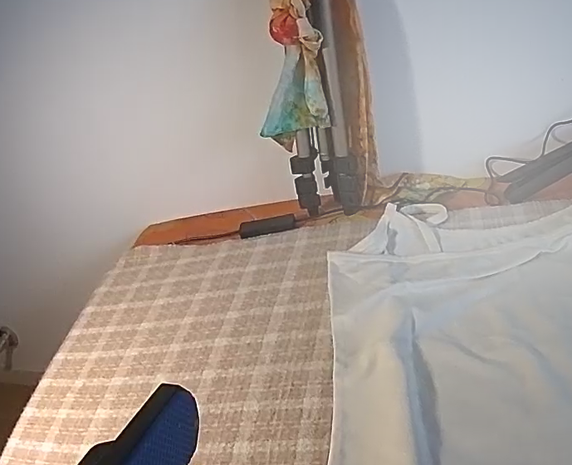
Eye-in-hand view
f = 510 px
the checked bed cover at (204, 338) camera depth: 0.471 m
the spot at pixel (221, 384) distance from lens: 0.412 m
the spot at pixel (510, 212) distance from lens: 0.529 m
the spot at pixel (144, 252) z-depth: 0.656 m
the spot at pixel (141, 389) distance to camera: 0.431 m
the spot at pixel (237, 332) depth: 0.467 m
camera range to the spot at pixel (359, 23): 0.514 m
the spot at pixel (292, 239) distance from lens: 0.591 m
